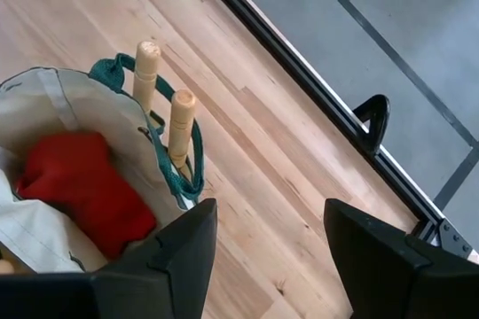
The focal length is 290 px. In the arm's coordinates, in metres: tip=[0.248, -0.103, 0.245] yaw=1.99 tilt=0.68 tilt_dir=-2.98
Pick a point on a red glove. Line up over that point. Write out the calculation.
Red glove: pixel (83, 190)
Where the gripper would land: (214, 235)
Gap right in the picture ≈ -0.129 m
Gap up in the picture ≈ 0.035 m
Picture right, in the arm's axes = (cos(yaw), sin(yaw)) = (cos(1.99), sin(1.99)) = (-0.407, 0.913)
Picture up, in the arm's axes = (-sin(yaw), cos(yaw)) = (-0.913, -0.407)
Move = gap right × picture right + gap up × picture up = -0.129 × (-0.407, 0.913) + 0.035 × (-0.913, -0.407) = (0.021, -0.132) m
Goal = tip + move = (0.248, -0.103) + (0.021, -0.132) = (0.269, -0.235) m
Distance to move = √(0.021² + (-0.132)²) = 0.134 m
Already lined up (within 0.02 m)? 0.134 ≥ 0.02, so no
